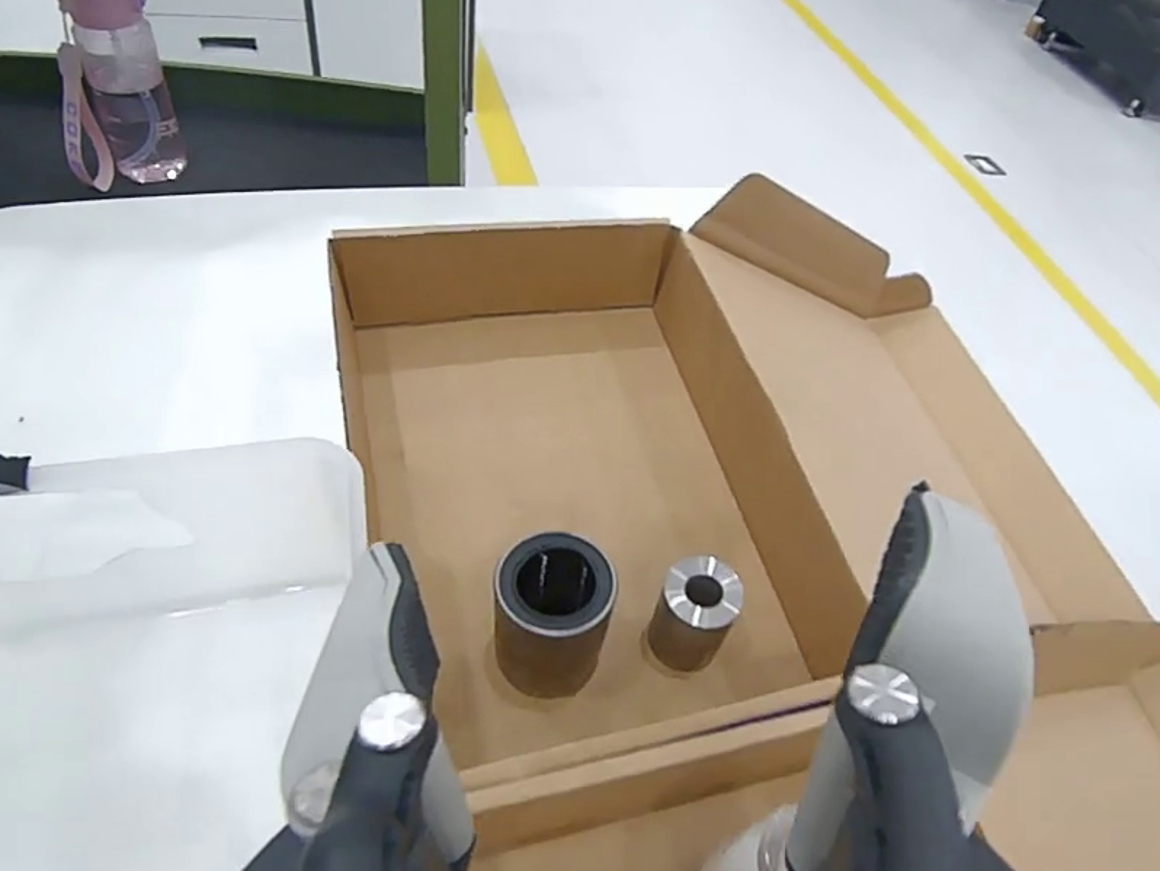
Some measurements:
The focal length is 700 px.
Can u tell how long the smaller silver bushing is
Probably 6.2 centimeters.
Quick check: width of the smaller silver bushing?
I'd put it at 3.7 centimeters.
